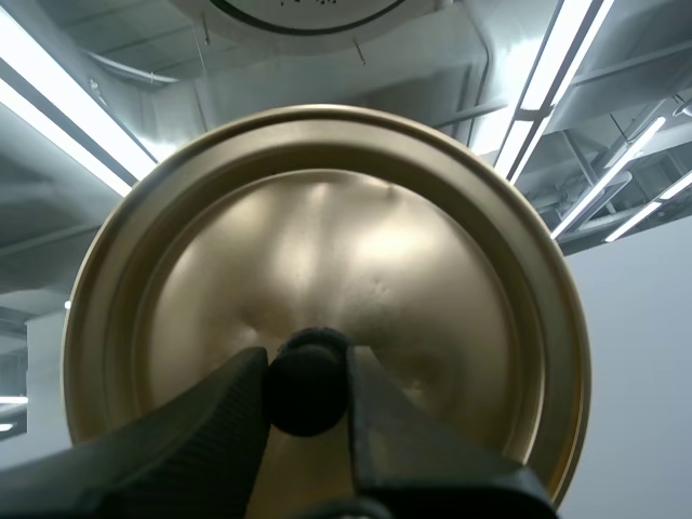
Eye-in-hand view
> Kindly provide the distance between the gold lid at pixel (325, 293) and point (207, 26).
Approx. 1.41 m.
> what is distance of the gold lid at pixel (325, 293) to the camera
Approx. 0.15 m.
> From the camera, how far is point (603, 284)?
Approx. 0.45 m.
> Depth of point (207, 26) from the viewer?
Approx. 1.27 m.
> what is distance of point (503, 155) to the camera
Approx. 2.32 m.
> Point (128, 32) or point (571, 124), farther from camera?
Point (571, 124).
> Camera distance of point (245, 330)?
Approx. 0.15 m.
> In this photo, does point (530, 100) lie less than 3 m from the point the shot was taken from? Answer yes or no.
Yes.
